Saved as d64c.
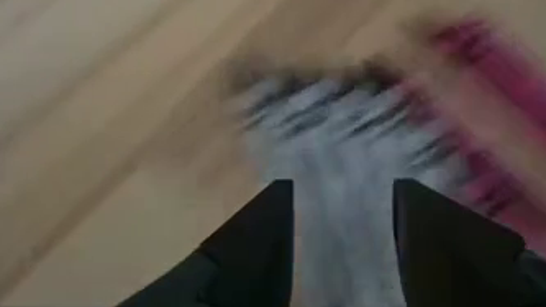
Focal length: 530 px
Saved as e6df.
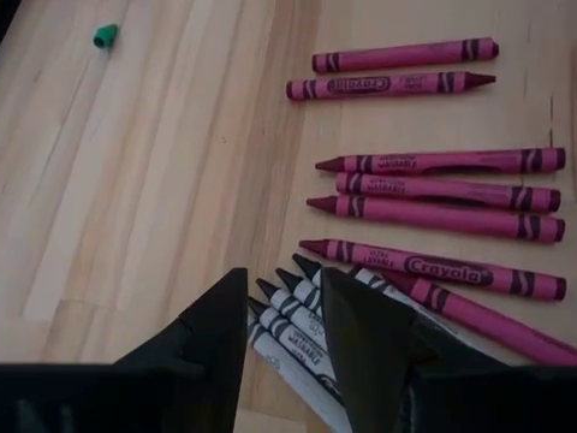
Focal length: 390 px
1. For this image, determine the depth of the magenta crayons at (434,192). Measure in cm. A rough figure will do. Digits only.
16
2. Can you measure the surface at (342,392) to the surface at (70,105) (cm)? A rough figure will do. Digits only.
25
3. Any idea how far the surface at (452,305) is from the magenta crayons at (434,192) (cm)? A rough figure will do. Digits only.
4
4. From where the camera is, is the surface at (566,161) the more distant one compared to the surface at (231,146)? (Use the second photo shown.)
No
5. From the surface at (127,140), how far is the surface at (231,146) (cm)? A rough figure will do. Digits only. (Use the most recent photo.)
7
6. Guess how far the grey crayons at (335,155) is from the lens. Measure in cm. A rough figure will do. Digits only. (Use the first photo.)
15
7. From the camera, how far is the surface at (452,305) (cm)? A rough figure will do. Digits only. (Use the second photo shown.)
14
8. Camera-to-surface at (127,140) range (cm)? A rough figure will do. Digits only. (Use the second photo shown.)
22
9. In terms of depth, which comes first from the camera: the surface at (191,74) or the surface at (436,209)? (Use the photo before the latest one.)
surface at (436,209)
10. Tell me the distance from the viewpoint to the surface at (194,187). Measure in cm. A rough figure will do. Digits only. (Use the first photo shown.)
15
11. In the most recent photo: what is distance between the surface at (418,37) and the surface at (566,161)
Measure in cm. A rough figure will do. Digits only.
9
